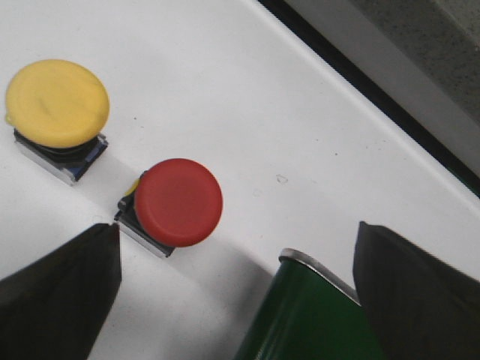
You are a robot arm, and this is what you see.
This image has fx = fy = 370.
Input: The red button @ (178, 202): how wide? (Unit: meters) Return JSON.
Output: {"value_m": 0.039}
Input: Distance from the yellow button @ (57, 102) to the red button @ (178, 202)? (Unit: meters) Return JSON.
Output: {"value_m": 0.064}
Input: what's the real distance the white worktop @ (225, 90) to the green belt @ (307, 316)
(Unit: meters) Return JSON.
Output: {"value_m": 0.166}
